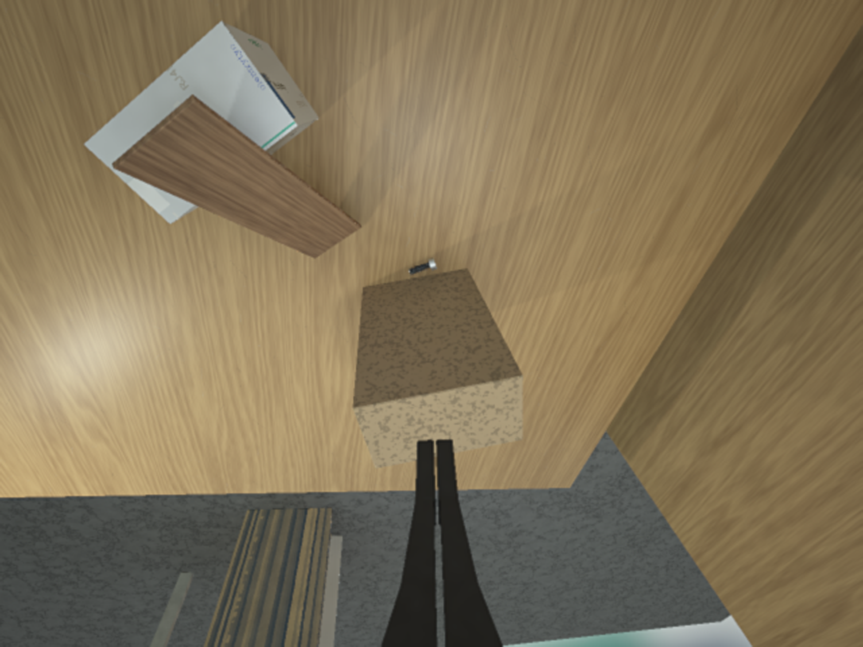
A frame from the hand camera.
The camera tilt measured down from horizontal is 56 degrees.
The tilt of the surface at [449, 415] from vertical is 90 degrees.
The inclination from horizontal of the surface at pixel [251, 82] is 0 degrees.
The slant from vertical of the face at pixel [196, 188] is 44 degrees.
